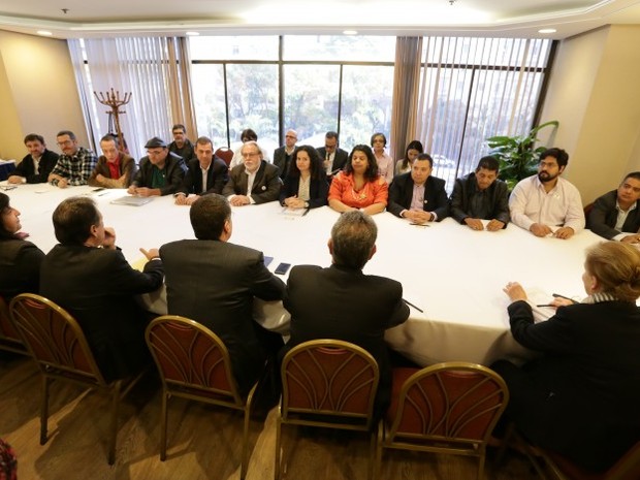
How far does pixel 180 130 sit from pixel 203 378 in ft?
13.2

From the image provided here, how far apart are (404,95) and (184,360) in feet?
16.1

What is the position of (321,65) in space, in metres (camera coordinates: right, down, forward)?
(0.02, -2.73, 5.22)

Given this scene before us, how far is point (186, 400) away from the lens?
6.29 ft

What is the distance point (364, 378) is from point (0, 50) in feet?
22.6

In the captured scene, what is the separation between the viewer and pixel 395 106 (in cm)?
508

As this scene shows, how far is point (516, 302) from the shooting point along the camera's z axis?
144 centimetres

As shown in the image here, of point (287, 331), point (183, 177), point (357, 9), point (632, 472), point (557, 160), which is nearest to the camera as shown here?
point (632, 472)

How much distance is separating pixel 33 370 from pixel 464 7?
5012 millimetres

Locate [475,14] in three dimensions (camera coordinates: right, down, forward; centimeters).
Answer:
(184, -266, 394)

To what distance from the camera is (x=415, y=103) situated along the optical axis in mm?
5020

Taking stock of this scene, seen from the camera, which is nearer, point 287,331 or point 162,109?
point 287,331

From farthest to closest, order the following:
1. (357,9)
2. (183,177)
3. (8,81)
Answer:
1. (8,81)
2. (357,9)
3. (183,177)

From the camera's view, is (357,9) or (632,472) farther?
(357,9)

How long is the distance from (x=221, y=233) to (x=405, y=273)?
0.95 metres

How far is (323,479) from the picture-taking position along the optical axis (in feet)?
4.96

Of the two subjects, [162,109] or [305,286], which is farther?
[162,109]

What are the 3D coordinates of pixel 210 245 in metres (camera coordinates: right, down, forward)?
(-0.46, 0.02, 1.40)

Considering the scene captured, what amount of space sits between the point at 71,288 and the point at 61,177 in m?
2.74

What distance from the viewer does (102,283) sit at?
142 cm

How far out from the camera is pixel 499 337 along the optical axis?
141 centimetres

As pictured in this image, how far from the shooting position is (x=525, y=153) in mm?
4168

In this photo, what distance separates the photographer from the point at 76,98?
6.03m
